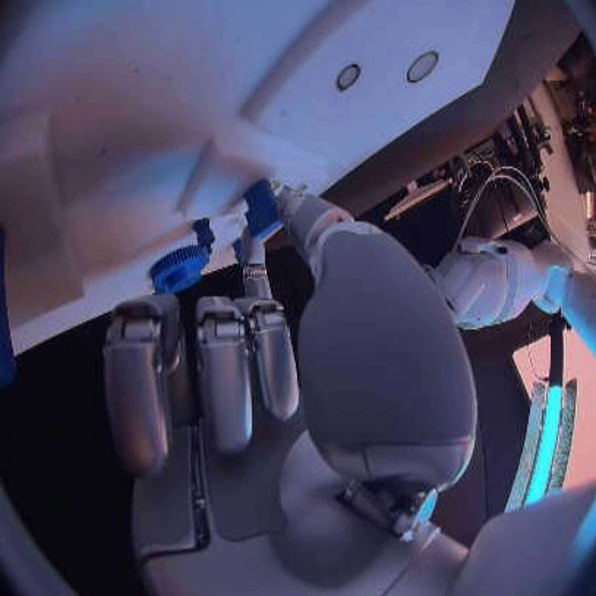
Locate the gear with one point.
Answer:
(176, 268)

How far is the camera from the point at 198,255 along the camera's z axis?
0.546ft

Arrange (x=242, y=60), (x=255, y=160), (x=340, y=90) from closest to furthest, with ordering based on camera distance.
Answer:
(x=242, y=60) → (x=340, y=90) → (x=255, y=160)

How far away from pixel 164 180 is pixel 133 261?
0.081m

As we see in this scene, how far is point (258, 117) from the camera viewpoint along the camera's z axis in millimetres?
69

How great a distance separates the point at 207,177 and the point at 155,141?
3.3cm

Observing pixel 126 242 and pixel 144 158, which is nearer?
pixel 144 158

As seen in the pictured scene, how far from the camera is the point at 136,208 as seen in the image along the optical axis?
0.253ft

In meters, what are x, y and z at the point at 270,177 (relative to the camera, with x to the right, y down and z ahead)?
(-0.019, -0.063, 0.120)

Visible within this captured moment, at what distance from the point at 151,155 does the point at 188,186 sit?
0.031 meters

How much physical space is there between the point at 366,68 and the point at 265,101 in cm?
4.8

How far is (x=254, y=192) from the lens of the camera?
0.386ft

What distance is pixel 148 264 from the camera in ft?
0.462

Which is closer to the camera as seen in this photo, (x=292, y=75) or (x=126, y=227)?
(x=292, y=75)

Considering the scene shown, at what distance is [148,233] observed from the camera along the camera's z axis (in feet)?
0.342

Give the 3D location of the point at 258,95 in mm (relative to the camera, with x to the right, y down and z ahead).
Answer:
(-16, -63, 61)

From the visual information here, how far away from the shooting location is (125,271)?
0.124m

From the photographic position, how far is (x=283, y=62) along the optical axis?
51mm
